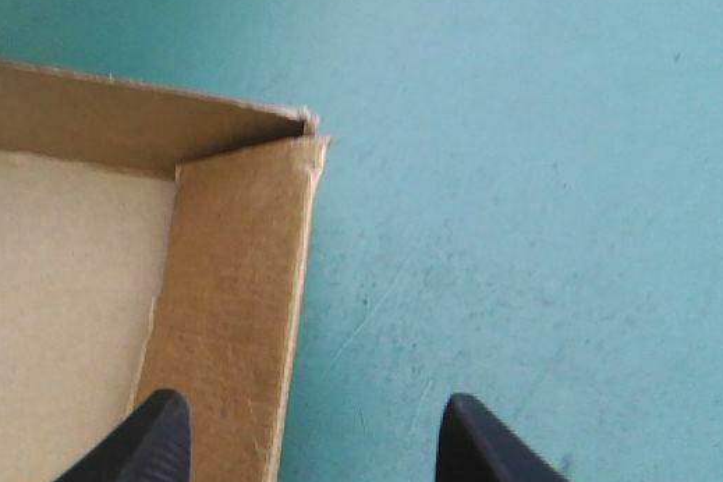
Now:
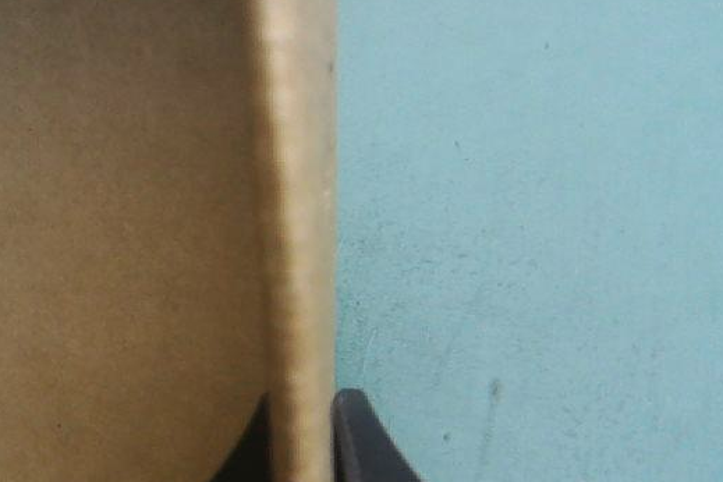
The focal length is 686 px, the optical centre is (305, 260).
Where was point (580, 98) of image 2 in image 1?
[710, 123]
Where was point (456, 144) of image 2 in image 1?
[554, 163]
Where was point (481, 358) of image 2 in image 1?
[554, 429]
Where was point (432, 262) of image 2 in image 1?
[509, 306]
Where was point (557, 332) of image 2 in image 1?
[648, 407]
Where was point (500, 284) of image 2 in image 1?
[587, 342]
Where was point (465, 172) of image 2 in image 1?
[561, 200]
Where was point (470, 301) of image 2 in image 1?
[549, 359]
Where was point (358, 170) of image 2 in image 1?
[432, 184]
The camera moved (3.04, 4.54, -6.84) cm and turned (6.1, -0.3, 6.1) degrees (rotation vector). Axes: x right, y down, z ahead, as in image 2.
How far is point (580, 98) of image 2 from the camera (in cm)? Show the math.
In image 1: (710, 123)
Lens distortion: small
Without the rotation = (710, 123) rotated by (-6.1, 0.3, -6.1) degrees = (695, 156)
Parallax in x = 695 − 580 = 115 px
Pixels from centre = 695 − 305 = 390 px
Depth = (focal length × move right − pixels from centre × move ahead) / parallax = (686 × 3.04 − 390 × (-6.84)) / 115 = (2085.44 − (-2667.6)) / 115 = 4753.04 / 115 = 41.3 cm
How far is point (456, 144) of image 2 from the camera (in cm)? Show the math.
In image 1: (554, 163)
Lens distortion: small
Without the rotation = (554, 163) rotated by (-6.1, 0.3, -6.1) degrees = (547, 211)
Parallax in x = 547 − 456 = 91 px
Pixels from centre = 547 − 305 = 242 px
Depth = (focal length × move right − pixels from centre × move ahead) / parallax = (686 × 3.04 − 242 × (-6.84)) / 91 = (2085.44 − (-1655.28)) / 91 = 3740.72 / 91 = 41.1 cm
